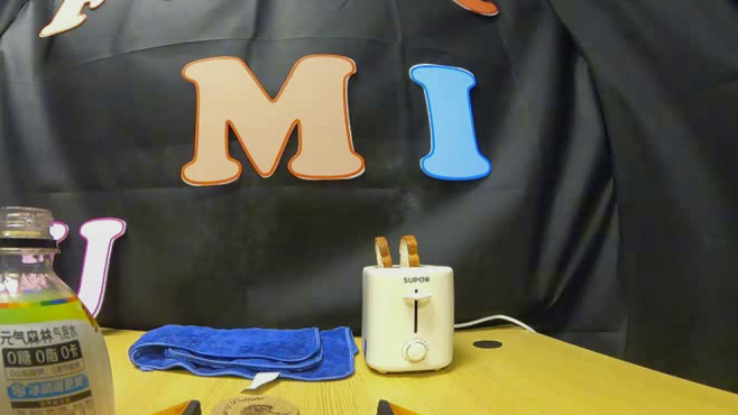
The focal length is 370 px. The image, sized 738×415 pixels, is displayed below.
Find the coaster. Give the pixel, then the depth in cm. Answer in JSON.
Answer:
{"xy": [255, 413], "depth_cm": 30.6}

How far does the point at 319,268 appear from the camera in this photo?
686 mm

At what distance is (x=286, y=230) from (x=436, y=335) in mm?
373

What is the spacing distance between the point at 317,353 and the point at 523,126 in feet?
2.31

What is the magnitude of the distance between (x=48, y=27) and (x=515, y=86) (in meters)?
1.32

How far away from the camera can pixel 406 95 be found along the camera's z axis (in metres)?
0.75

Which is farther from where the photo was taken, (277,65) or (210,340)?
(277,65)

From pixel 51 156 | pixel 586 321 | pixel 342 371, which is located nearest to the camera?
pixel 342 371

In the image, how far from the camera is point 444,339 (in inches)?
17.92

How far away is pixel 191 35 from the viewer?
0.69 m

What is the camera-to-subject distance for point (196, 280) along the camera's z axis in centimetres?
63.5

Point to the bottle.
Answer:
[31, 361]

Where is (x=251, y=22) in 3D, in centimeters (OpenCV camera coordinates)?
(-24.8, -51.4, 72.2)

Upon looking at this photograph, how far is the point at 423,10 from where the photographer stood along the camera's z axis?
2.592ft

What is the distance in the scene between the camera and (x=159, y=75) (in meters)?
0.66

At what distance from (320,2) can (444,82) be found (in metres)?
0.38

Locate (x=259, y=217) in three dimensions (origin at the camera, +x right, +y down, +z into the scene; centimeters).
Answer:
(-21.2, 1.9, 67.5)

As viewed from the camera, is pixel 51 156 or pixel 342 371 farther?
pixel 51 156

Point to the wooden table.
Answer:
(587, 412)

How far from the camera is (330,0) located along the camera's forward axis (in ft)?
2.50
